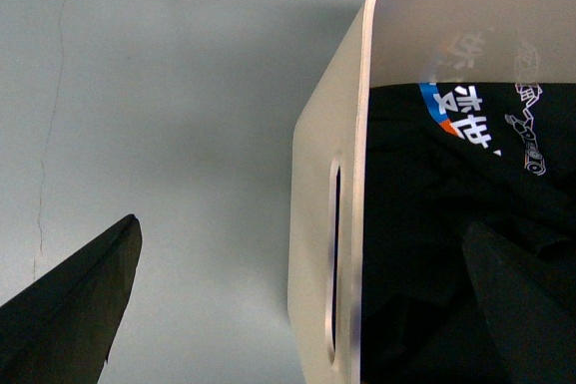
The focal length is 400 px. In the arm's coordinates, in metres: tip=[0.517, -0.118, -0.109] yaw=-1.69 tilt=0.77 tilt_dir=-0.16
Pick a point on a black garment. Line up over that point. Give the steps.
Black garment: pixel (508, 177)
Where the gripper would land: (257, 248)
Offset right in the image ≈ 0.188 m
Offset up in the image ≈ 0.056 m
Image right, in the arm's axes = (cos(yaw), sin(yaw)) = (cos(-1.69), sin(-1.69)) = (-0.119, -0.993)
Image up, in the arm's axes = (-sin(yaw), cos(yaw)) = (0.993, -0.119)
Move = offset right * image right + offset up * image up = 0.188 * (-0.119, -0.993) + 0.056 * (0.993, -0.119) = (0.033, -0.193) m
Goal = tip + move = (0.517, -0.118) + (0.033, -0.193) = (0.550, -0.311) m
Distance to move = sqrt(0.033^2 + (-0.193)^2) = 0.196 m
Lined up to begin with (within 0.02 m)? 0.196 >= 0.02, so no
